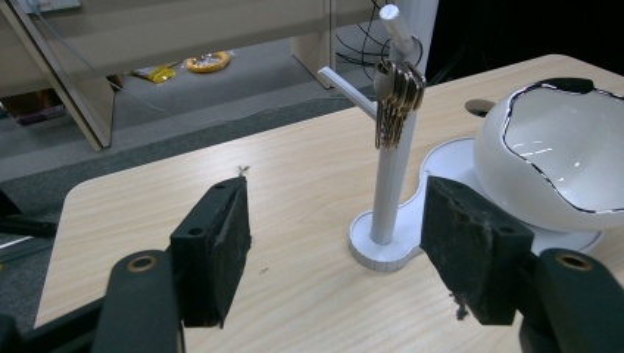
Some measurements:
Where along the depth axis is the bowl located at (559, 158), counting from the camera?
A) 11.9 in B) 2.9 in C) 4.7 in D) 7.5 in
A)

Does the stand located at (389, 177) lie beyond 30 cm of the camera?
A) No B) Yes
A)

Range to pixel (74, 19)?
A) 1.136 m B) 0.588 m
A)

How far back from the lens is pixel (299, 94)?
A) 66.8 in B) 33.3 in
A)

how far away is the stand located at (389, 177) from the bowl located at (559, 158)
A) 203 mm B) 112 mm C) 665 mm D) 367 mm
A)

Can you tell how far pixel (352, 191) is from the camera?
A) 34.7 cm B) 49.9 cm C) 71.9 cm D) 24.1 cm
A)

